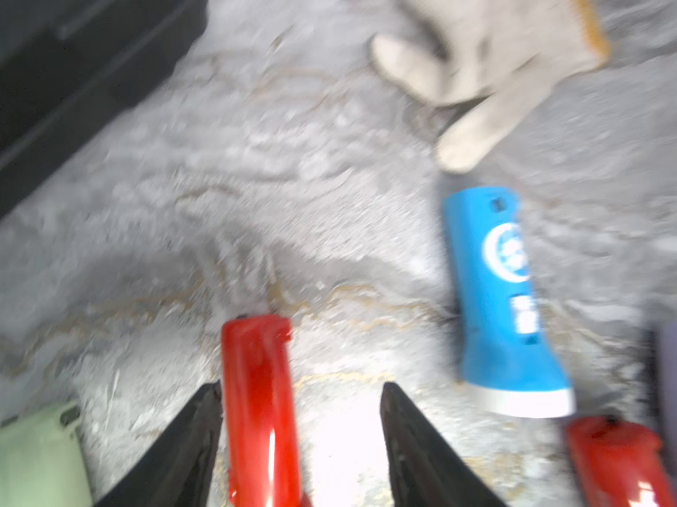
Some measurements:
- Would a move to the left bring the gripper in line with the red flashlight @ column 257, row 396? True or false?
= True.
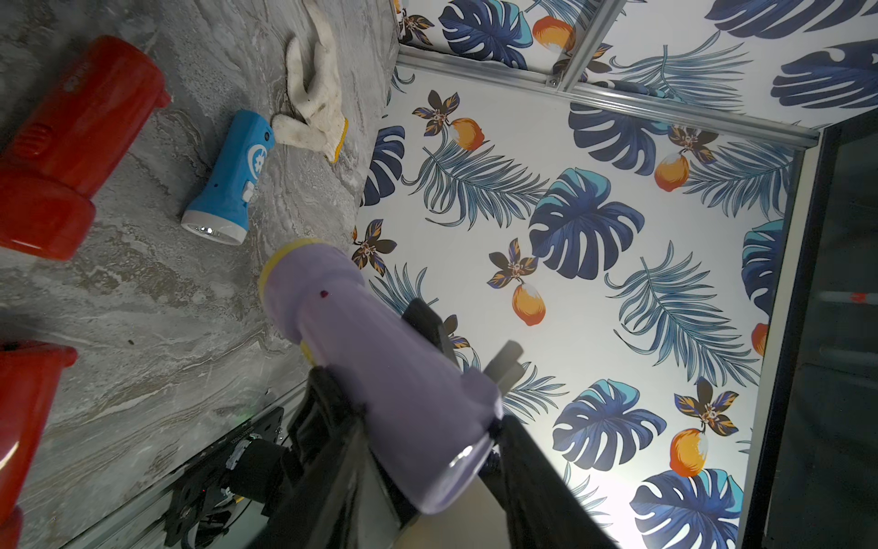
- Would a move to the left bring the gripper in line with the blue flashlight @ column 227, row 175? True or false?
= True.
